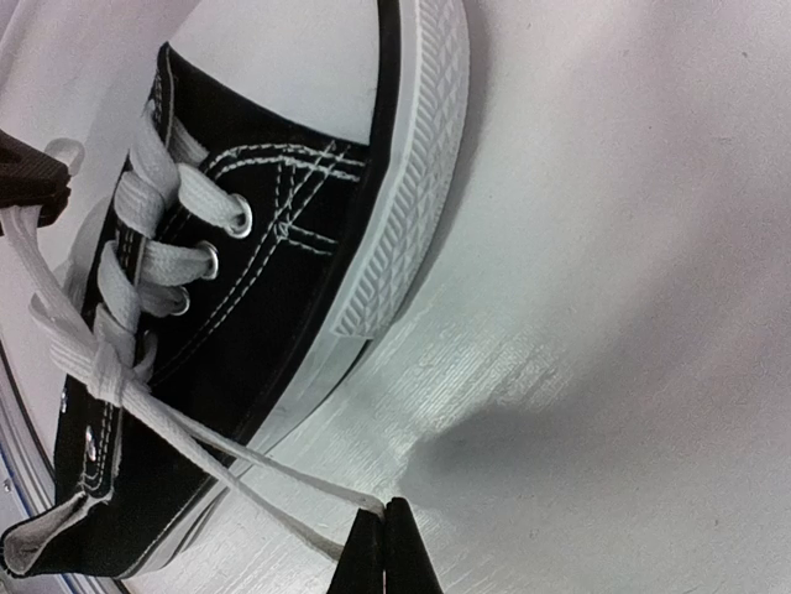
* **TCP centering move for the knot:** Left: 6.2 cm; up: 3.8 cm.
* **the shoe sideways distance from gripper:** Left: 2.2 cm.
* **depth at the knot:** 7.6 cm.
